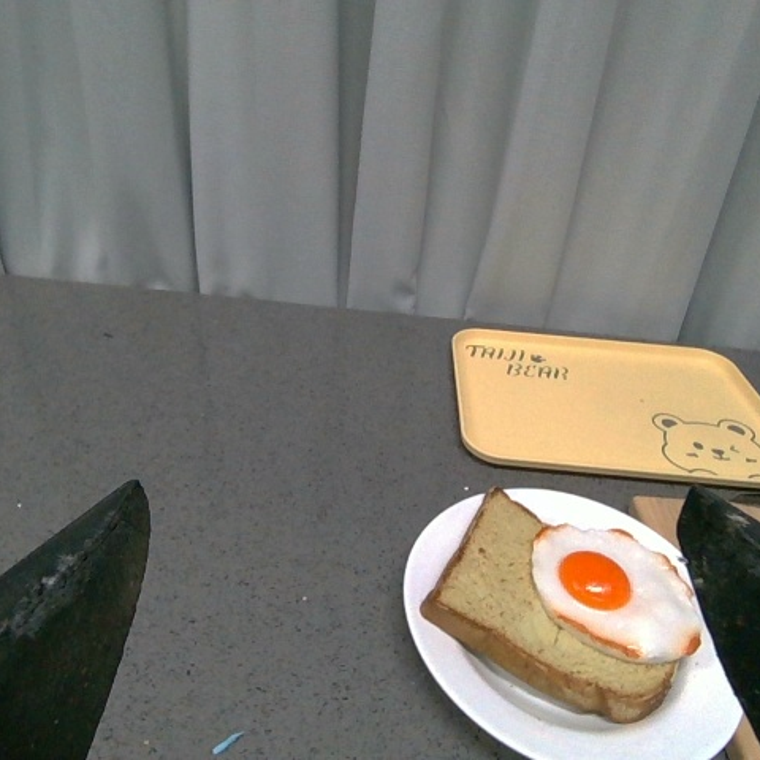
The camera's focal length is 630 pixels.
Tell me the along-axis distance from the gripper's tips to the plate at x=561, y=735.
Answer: ~11.1 cm.
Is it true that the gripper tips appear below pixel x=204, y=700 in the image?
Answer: No.
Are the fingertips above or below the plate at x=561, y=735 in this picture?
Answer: Above.
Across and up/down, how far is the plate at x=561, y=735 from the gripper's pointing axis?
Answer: Right by 9.8 cm, down by 24.8 cm.
